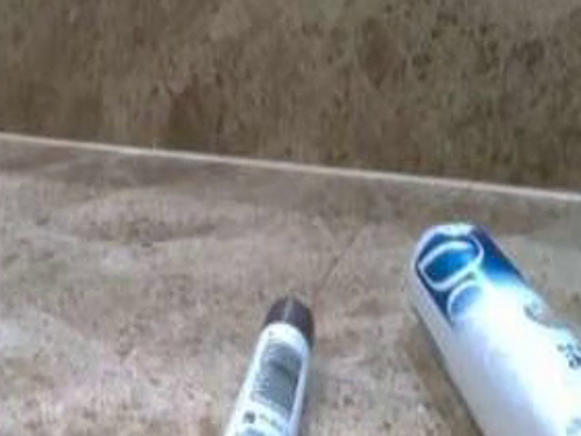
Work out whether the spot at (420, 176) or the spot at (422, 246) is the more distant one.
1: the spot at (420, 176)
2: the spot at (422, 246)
1

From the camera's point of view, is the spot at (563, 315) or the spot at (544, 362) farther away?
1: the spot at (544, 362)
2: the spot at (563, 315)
2

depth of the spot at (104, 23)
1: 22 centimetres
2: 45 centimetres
2

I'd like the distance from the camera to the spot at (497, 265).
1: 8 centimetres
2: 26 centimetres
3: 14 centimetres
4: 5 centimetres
2

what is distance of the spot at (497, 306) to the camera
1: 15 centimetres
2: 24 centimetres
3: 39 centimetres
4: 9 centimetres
2

